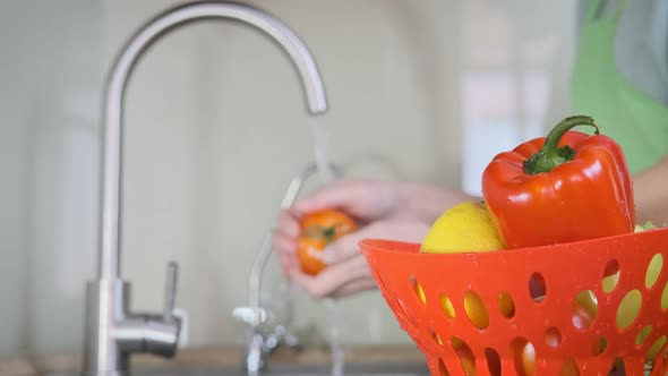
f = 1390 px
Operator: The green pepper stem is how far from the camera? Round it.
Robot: 80 cm
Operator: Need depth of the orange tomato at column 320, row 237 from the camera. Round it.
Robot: 142 cm
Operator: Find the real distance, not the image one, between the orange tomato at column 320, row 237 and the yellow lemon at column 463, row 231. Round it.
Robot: 62 cm
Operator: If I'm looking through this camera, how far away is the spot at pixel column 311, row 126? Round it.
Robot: 182 cm
